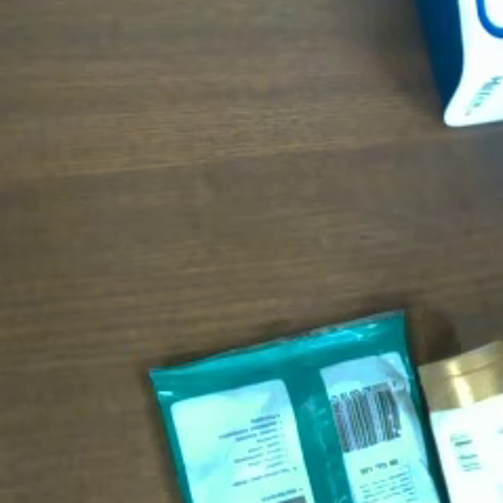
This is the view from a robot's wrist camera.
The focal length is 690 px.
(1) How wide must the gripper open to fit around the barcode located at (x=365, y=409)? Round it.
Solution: 0.04 meters
